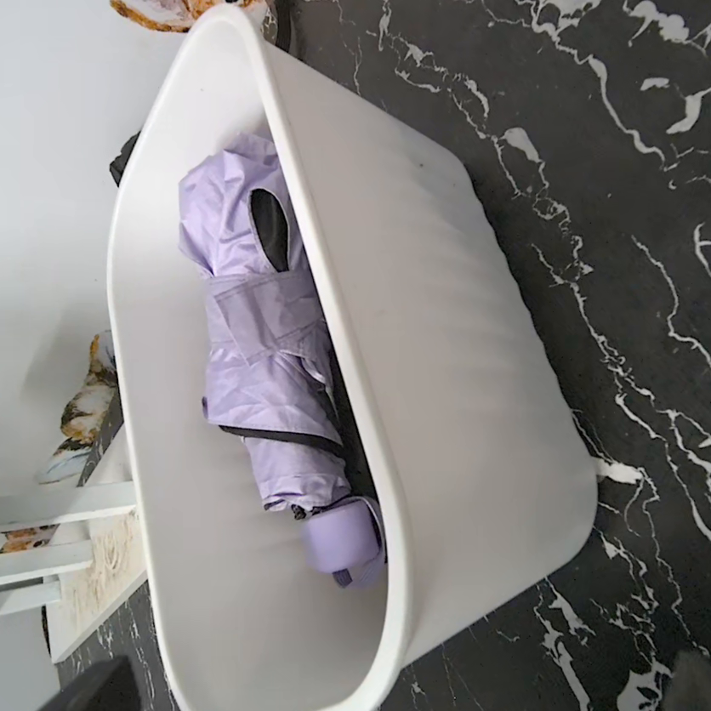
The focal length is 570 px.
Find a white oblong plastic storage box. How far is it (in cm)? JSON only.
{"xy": [284, 651], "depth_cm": 24.8}
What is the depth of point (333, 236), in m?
0.174
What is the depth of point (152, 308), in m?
0.305
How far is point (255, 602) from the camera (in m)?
0.265
